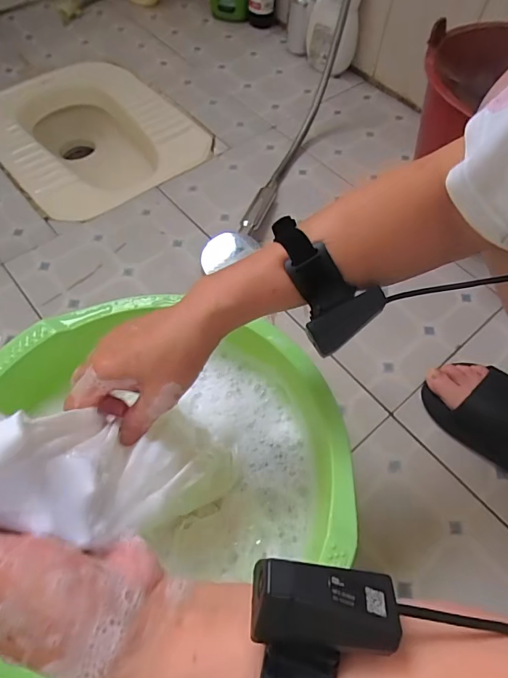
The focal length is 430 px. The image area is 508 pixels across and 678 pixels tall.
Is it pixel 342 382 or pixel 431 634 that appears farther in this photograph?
pixel 342 382

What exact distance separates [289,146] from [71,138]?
22.12 inches

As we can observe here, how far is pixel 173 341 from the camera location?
0.34 meters

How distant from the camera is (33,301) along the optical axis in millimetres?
695

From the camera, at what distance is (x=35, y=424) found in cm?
25.7

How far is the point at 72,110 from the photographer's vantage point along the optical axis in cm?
101.8

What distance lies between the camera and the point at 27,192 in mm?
822

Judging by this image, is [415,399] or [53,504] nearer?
[53,504]

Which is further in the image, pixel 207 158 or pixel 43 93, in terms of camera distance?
pixel 43 93

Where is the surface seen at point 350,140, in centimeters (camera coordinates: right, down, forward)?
(21.2, -43.0, 89.7)

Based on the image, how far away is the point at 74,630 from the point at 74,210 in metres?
0.75

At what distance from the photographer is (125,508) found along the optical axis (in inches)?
10.25

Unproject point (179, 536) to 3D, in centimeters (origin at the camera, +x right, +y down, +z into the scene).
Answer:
(-6.9, 18.7, 41.9)

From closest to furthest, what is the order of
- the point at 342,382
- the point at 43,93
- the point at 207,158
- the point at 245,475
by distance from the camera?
the point at 245,475 → the point at 342,382 → the point at 207,158 → the point at 43,93

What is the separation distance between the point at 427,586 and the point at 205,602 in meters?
0.38

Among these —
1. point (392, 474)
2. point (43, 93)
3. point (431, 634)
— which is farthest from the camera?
point (43, 93)

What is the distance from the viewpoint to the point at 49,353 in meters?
0.48

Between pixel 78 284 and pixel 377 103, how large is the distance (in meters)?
0.77

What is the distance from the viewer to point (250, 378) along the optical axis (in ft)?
1.71

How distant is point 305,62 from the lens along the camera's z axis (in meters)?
1.02

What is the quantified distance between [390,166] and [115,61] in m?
0.70

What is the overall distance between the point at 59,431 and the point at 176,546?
0.20 metres

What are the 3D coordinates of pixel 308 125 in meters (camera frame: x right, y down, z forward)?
(0.120, -0.462, 0.904)
